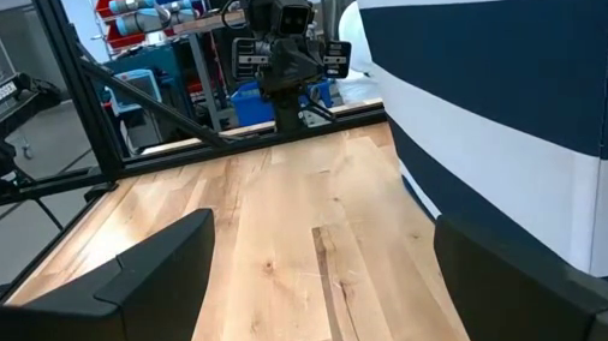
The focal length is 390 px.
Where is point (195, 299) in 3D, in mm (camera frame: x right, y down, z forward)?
(-25, 30, 90)

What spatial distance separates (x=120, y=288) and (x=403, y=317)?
11.34 inches

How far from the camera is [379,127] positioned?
2.420ft

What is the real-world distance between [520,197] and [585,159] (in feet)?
0.19

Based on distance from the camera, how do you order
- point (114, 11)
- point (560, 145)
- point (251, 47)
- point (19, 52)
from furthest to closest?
point (19, 52)
point (114, 11)
point (251, 47)
point (560, 145)

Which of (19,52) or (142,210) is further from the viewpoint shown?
(19,52)

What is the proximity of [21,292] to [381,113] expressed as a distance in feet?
2.08

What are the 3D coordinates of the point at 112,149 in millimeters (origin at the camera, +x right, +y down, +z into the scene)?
(-374, -41, 744)

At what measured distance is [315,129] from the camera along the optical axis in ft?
2.50

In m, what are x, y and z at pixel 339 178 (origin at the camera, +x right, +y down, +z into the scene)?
(0.051, 0.011, 0.566)

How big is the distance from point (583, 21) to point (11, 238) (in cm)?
315.5

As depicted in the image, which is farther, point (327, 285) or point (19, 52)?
point (19, 52)

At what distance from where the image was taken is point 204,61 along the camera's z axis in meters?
2.62

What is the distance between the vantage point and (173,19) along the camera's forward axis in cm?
268.4

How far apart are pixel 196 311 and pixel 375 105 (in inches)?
29.88

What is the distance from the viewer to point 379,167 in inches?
22.60

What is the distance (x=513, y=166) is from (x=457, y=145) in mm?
66

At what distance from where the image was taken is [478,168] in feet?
0.86

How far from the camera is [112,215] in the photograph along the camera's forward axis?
607mm

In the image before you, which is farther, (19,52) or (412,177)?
(19,52)

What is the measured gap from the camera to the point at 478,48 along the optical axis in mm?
213

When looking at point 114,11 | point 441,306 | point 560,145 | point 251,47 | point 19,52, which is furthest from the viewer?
point 19,52

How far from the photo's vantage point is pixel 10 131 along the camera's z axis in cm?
82.2
